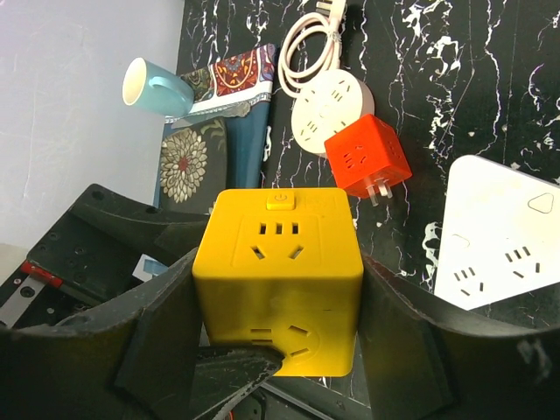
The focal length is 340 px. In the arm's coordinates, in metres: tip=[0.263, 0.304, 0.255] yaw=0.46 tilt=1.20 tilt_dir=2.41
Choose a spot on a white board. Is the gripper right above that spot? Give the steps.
White board: pixel (498, 232)
Spot straight below the gripper: (279, 258)
Error right in the image ≈ 0.046 m
Error up in the image ≈ 0.024 m
Image right, in the arm's axes = (cos(yaw), sin(yaw)) = (cos(0.46), sin(0.46)) = (0.896, 0.444)
Image up, in the arm's axes = (-sin(yaw), cos(yaw)) = (-0.444, 0.896)
Move = error right · image right + error up · image up = 0.046 · (0.896, 0.444) + 0.024 · (-0.444, 0.896) = (0.031, 0.042) m
Target = tip + move = (0.263, 0.304) + (0.031, 0.042) = (0.294, 0.346) m
Length of the move = √(0.031² + 0.042²) = 0.052 m
Lined up (within 0.02 m)? 0.052 ≥ 0.02, so no
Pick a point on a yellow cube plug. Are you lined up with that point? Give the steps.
Yellow cube plug: pixel (279, 271)
Spot straight below the gripper: (279, 258)
Error right in the image ≈ 0.024 m
Error up in the image ≈ -0.006 m
Image right, in the arm's axes = (cos(yaw), sin(yaw)) = (cos(0.46), sin(0.46)) = (0.896, 0.444)
Image up, in the arm's axes = (-sin(yaw), cos(yaw)) = (-0.444, 0.896)
Move = error right · image right + error up · image up = 0.024 · (0.896, 0.444) + (-0.006) · (-0.444, 0.896) = (0.024, 0.005) m
Target = tip + move = (0.263, 0.304) + (0.024, 0.005) = (0.287, 0.309) m
Length of the move = √(0.024² + 0.005²) = 0.025 m
Lined up (within 0.02 m)? 0.025 ≥ 0.02, so no
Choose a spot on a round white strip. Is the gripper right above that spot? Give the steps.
Round white strip: pixel (331, 109)
Spot straight below the gripper: (279, 258)
Error right in the image ≈ -0.108 m (measured parallel to the ground, though from here the point appears right of the landing spot)
Error up in the image ≈ 0.182 m
Image right, in the arm's axes = (cos(yaw), sin(yaw)) = (cos(0.46), sin(0.46)) = (0.896, 0.444)
Image up, in the arm's axes = (-sin(yaw), cos(yaw)) = (-0.444, 0.896)
Move = error right · image right + error up · image up = -0.108 · (0.896, 0.444) + 0.182 · (-0.444, 0.896) = (-0.178, 0.115) m
Target = tip + move = (0.263, 0.304) + (-0.178, 0.115) = (0.085, 0.419) m
Length of the move = √((-0.178)² + 0.115²) = 0.212 m
Lined up (within 0.02 m)? 0.212 ≥ 0.02, so no
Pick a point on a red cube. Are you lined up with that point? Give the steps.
Red cube: pixel (367, 166)
Spot straight below the gripper: (279, 258)
Error right in the image ≈ -0.051 m (measured parallel to the ground, though from here the point appears right of the landing spot)
Error up in the image ≈ 0.093 m
Image right, in the arm's axes = (cos(yaw), sin(yaw)) = (cos(0.46), sin(0.46)) = (0.896, 0.444)
Image up, in the arm's axes = (-sin(yaw), cos(yaw)) = (-0.444, 0.896)
Move = error right · image right + error up · image up = -0.051 · (0.896, 0.444) + 0.093 · (-0.444, 0.896) = (-0.087, 0.061) m
Target = tip + move = (0.263, 0.304) + (-0.087, 0.061) = (0.176, 0.365) m
Length of the move = √((-0.087)² + 0.061²) = 0.106 m
Lined up (within 0.02 m)? 0.106 ≥ 0.02, so no
